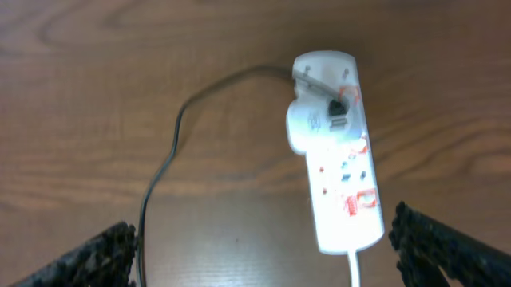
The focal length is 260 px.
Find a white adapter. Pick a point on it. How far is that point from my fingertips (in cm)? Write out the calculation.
Where the fingertips would meet: at (252, 237), depth: about 9.5 cm
White adapter: at (325, 119), depth: about 23.4 cm
Ahead = object depth - fingertip depth = 23.4 - 9.5 = 13.9 cm
Right of the fingertips: about 6.6 cm
Down from the fingertips: about -5.6 cm
Straight-line distance = sqrt(ahead^2 + right^2 + down^2) = sqrt(13.9^2 + 6.6^2 + (-5.6)^2) = 16.4 cm
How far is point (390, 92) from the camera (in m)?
0.286
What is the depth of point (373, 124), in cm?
28.4
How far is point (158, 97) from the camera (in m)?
0.327
